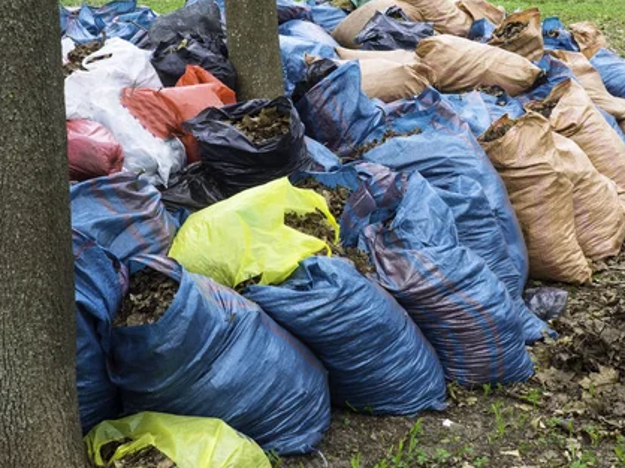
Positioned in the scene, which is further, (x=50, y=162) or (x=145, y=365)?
(x=145, y=365)

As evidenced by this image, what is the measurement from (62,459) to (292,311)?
2.88ft

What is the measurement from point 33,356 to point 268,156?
160 cm

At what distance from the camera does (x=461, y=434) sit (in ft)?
10.2

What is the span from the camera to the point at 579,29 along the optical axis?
7109 millimetres

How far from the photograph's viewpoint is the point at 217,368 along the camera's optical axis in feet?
8.92

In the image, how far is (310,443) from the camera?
2.94 meters

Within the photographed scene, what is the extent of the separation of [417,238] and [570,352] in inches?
28.5

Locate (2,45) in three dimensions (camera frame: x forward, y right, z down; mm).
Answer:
(2054, -658, -401)

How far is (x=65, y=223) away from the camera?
227 cm

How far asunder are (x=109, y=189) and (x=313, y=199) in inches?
30.2

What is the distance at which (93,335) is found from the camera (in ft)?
8.85

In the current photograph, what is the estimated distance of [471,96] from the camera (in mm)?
5017

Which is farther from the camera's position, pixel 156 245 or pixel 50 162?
pixel 156 245

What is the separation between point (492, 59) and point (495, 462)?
3157 mm

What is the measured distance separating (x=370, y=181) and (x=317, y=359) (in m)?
1.01

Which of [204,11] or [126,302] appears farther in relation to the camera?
[204,11]

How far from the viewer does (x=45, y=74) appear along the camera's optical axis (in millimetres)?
2150

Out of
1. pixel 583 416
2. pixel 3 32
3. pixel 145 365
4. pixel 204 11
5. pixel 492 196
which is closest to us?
pixel 3 32

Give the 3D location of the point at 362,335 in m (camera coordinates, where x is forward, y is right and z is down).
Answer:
(3.04, 0.16, 0.33)

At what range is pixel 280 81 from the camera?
4.57 m

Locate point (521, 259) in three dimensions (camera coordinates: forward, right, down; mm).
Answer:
(4087, 911, 111)

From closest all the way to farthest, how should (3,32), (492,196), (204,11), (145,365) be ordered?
(3,32) < (145,365) < (492,196) < (204,11)
